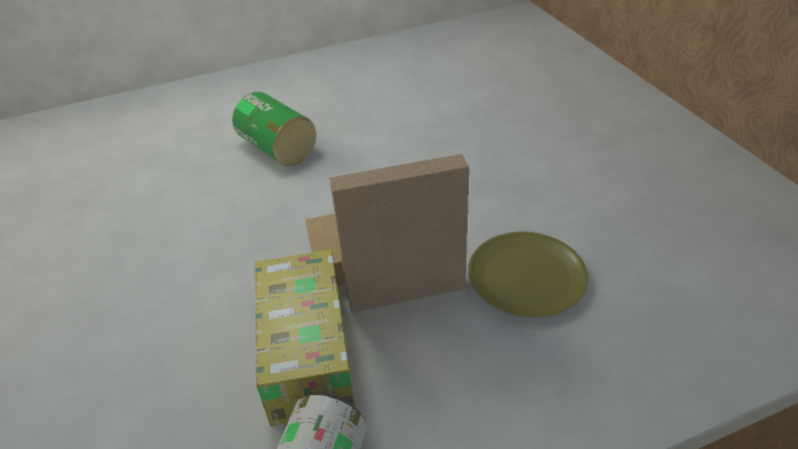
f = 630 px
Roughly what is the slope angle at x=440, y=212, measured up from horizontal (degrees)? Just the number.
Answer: 90
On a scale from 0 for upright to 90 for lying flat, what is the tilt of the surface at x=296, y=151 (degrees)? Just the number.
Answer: 0
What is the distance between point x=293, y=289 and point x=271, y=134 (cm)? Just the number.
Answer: 30.2
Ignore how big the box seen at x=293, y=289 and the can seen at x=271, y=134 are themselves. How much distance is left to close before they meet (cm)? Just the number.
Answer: 23.7
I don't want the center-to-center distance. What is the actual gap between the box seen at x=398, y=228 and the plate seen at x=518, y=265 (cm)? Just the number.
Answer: 0.5
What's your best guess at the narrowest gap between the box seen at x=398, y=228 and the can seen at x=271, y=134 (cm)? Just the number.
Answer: 25.7
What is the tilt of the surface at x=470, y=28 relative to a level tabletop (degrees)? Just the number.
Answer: 0
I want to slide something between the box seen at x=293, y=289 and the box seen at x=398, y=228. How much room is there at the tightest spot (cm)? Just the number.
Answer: 0.9
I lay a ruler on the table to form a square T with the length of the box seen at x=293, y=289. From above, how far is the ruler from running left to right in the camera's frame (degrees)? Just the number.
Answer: 8
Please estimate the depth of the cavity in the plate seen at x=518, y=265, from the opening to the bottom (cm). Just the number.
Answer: 0.8
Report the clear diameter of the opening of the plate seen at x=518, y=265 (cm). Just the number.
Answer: 12.7
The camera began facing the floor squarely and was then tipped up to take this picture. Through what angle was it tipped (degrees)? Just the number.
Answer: 48
